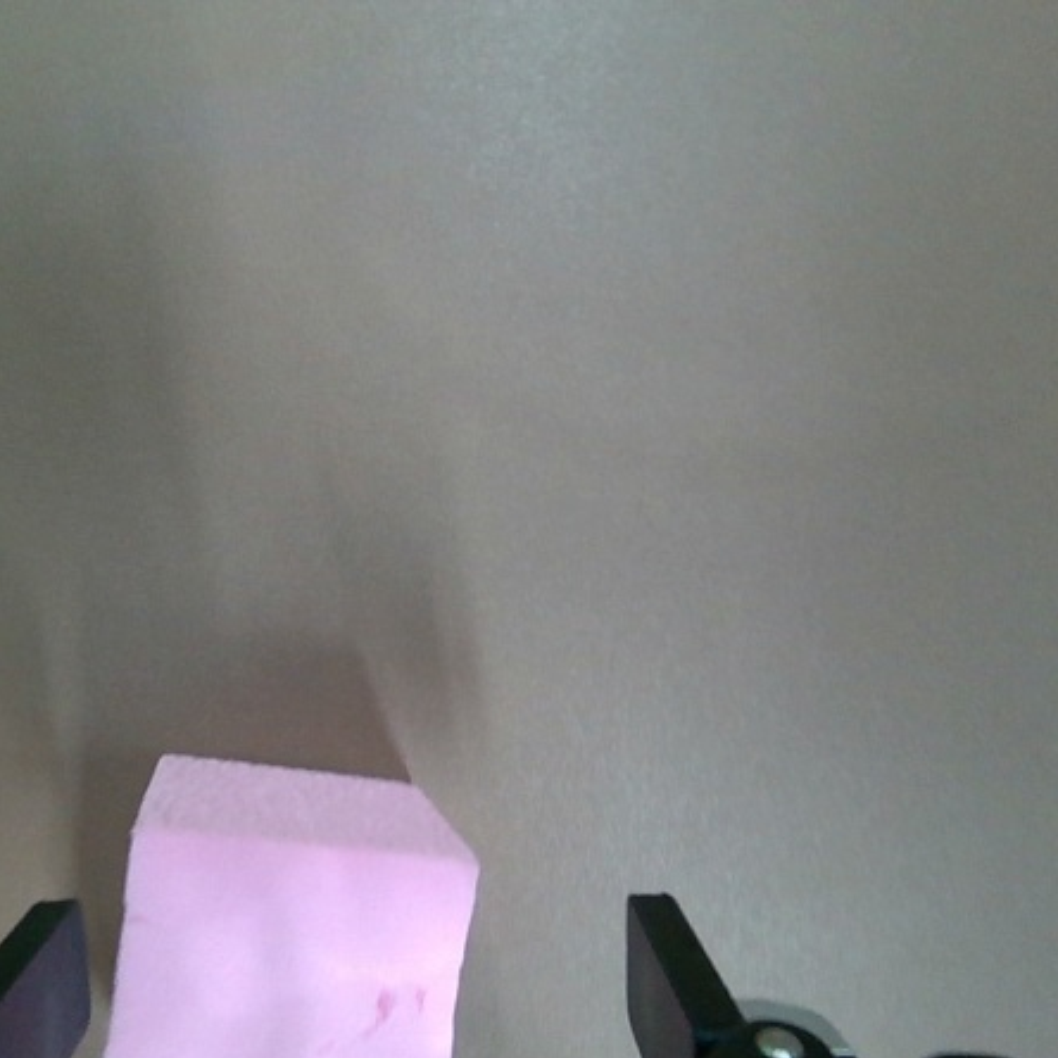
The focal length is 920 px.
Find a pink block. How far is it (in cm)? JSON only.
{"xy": [300, 902], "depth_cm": 15.8}
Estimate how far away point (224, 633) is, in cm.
21.9
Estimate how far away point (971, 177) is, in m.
0.233
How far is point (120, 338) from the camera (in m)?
0.219
